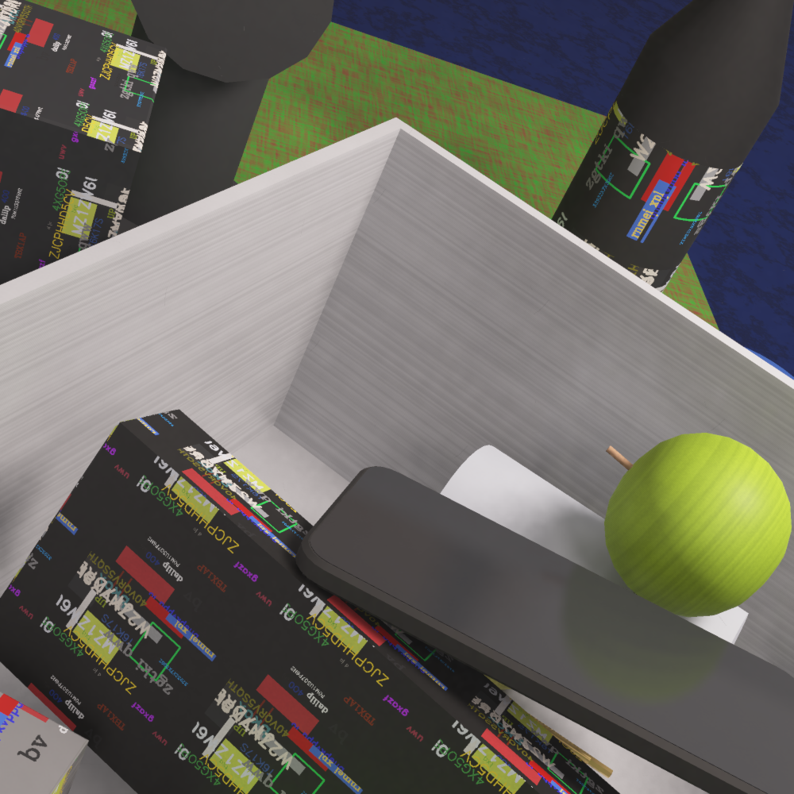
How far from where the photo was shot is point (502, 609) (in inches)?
14.64

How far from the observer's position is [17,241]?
1.293 ft

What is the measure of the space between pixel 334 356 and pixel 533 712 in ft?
0.58

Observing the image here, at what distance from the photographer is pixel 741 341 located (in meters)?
2.62

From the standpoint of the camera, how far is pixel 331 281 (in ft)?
1.83

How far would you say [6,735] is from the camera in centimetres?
36.8

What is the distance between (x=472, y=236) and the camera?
518mm

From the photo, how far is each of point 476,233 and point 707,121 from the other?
0.19 m

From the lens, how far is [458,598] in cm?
36.8

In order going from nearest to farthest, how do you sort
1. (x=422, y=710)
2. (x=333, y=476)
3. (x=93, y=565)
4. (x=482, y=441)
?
(x=422, y=710), (x=93, y=565), (x=482, y=441), (x=333, y=476)

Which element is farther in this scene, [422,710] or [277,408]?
[277,408]

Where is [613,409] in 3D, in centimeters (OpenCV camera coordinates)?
(8.7, 0.5, 51.6)

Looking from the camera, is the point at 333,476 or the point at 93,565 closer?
the point at 93,565

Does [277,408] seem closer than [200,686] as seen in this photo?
No

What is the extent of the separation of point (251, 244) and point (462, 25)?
3055mm

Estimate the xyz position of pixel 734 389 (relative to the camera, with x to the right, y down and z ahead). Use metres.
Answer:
(0.128, -0.003, 0.486)

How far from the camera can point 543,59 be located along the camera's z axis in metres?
3.40

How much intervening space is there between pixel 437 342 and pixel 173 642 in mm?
214

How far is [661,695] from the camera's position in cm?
36.5

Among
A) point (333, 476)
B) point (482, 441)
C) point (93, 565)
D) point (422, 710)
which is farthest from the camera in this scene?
point (333, 476)

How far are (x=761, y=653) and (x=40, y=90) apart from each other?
1.157 ft

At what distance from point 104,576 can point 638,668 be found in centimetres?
15.9

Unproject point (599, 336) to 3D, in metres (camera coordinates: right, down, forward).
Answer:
(0.080, -0.024, 0.506)
